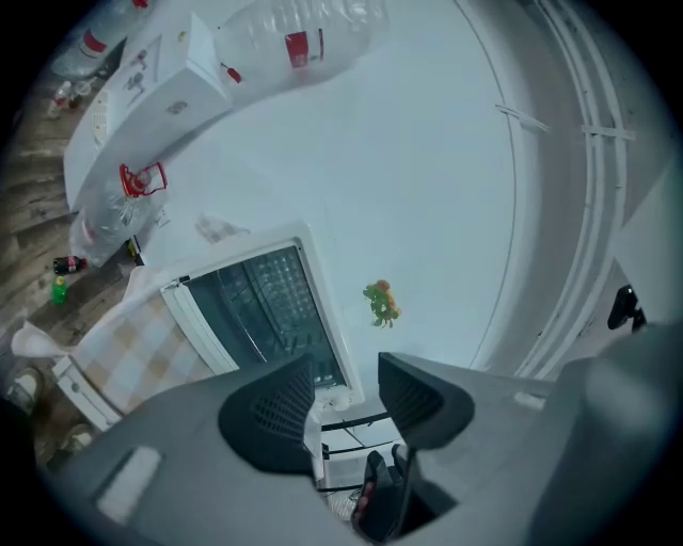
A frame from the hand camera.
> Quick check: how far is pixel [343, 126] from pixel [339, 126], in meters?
roughly 0.01m
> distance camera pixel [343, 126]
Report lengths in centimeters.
roughly 41cm
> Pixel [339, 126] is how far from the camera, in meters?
roughly 0.41m
